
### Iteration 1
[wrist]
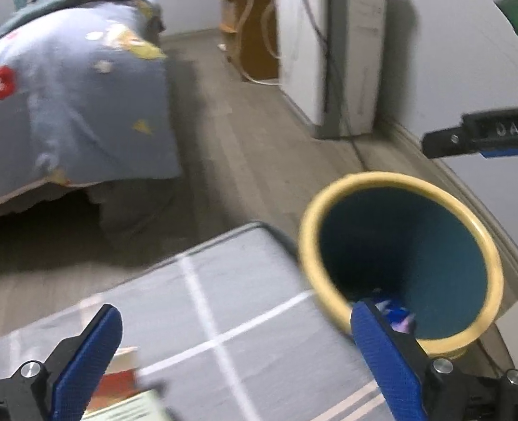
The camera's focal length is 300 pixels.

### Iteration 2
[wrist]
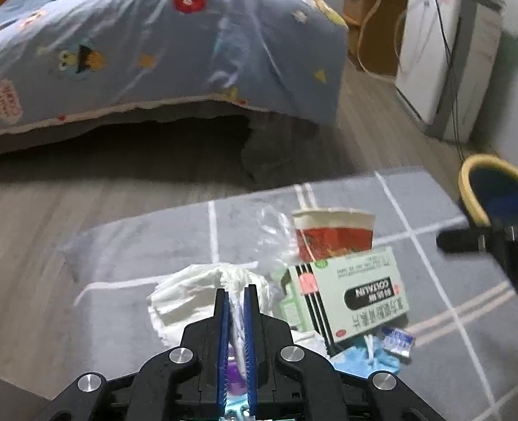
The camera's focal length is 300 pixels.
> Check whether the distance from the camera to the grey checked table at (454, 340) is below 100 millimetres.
no
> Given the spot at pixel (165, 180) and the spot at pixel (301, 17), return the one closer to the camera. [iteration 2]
the spot at pixel (301, 17)
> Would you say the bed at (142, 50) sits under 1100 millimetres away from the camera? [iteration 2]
yes
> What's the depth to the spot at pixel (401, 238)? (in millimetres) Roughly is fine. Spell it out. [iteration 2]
three hundred forty-seven millimetres
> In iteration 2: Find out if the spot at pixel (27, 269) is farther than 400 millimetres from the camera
yes
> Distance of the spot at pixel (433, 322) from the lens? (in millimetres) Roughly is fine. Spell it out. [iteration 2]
two hundred sixty-five millimetres
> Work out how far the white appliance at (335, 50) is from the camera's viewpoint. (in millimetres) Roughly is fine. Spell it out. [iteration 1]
seven hundred seventy-five millimetres
